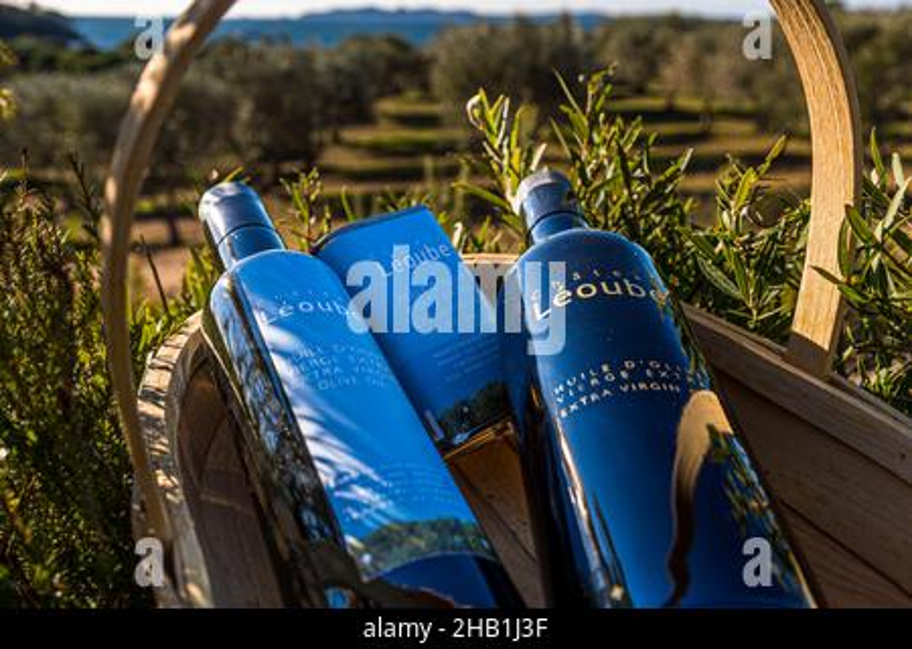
Operator: Estimate the tall blue bottle seen at <629, 430>'s real width, not how big it looks in the image.
Robot: I'd estimate 96mm.
Operator: How wide should I open the fingers to get around the bottle cap seen at <232, 209>?
Robot: About 35mm, judging by the image.
Operator: Of the two, the tall blue bottle seen at <629, 430> and the bottle cap seen at <232, 209>, which one is farther back?
Robot: The bottle cap is the more distant one.
